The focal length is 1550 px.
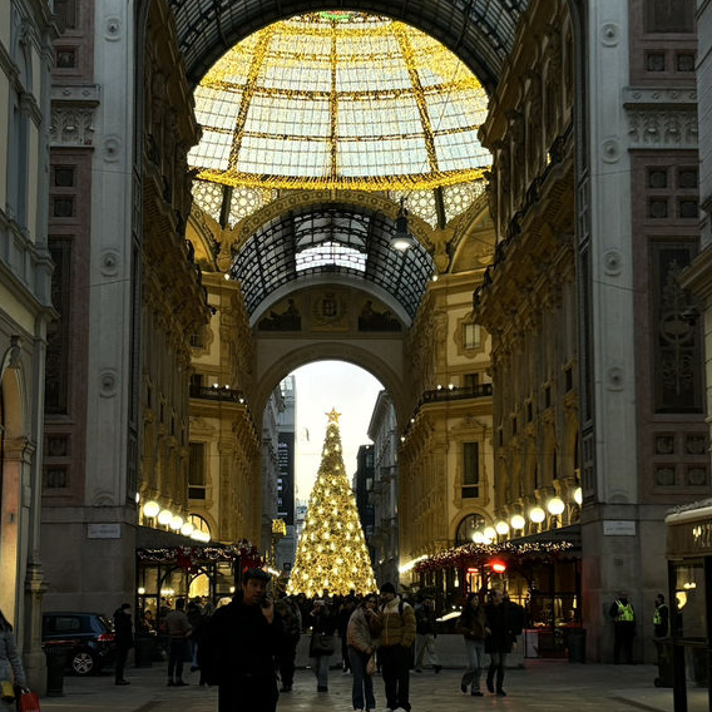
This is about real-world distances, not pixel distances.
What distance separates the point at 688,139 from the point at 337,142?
43.0 meters

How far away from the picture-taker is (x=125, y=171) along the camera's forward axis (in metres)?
35.3

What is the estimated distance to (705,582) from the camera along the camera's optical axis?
12041mm

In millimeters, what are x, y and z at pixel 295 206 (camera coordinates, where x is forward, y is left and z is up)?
(77211, 3028, 7462)

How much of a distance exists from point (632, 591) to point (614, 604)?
998 mm

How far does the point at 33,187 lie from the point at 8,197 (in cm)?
184

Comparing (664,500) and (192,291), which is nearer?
(664,500)

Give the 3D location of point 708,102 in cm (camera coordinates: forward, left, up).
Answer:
(2409, -549, 395)

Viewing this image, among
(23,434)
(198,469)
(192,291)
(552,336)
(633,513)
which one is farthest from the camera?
(198,469)

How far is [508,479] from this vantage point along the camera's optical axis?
51792 millimetres

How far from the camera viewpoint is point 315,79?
74.7 metres

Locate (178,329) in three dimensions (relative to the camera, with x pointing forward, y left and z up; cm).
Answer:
(5471, 625, 95)

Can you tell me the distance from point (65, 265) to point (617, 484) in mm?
13202

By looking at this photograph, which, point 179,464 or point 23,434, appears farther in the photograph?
point 179,464

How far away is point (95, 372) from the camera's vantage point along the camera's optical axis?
34.6 meters

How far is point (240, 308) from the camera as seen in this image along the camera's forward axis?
78509 mm

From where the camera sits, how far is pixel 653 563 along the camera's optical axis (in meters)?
33.2

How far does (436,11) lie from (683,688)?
148ft

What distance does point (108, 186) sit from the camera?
35246 millimetres

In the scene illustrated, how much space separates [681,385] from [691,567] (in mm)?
22366

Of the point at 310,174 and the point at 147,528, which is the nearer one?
the point at 147,528

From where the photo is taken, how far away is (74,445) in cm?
3423

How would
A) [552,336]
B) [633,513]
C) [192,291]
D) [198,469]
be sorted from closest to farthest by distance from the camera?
[633,513] → [552,336] → [192,291] → [198,469]
